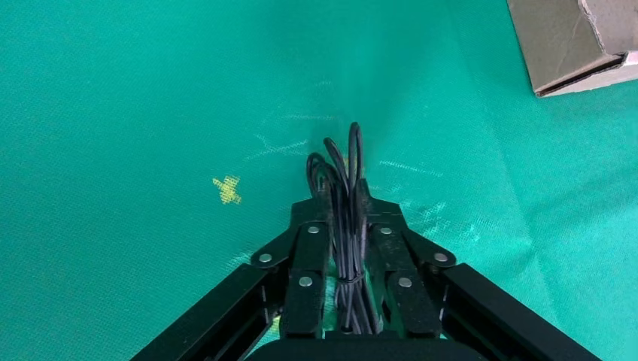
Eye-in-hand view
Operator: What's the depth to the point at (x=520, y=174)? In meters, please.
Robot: 0.198 m
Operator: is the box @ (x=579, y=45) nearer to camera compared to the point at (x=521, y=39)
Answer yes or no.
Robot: yes
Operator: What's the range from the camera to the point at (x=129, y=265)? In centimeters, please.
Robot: 14.6 cm
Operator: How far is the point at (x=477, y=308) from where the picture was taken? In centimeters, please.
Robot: 8.3 cm
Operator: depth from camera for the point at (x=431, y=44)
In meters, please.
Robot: 0.196 m
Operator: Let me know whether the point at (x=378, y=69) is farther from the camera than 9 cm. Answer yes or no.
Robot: yes
